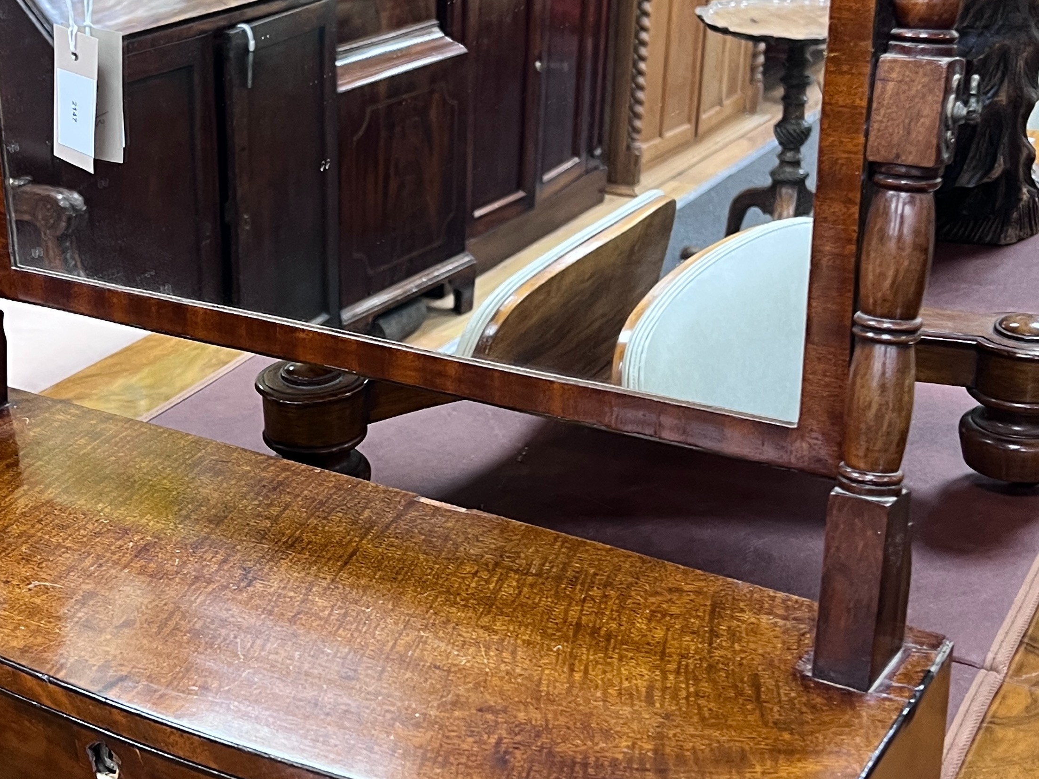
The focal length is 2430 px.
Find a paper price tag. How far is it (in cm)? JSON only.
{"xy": [76, 98], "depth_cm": 129.8}
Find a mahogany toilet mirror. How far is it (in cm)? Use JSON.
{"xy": [841, 136], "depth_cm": 107.5}
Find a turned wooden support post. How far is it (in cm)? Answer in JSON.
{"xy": [901, 210], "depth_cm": 106.7}
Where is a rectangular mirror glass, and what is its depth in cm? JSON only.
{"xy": [430, 74], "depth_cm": 121.9}
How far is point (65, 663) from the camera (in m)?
1.16
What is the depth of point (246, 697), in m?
1.13
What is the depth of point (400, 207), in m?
1.25
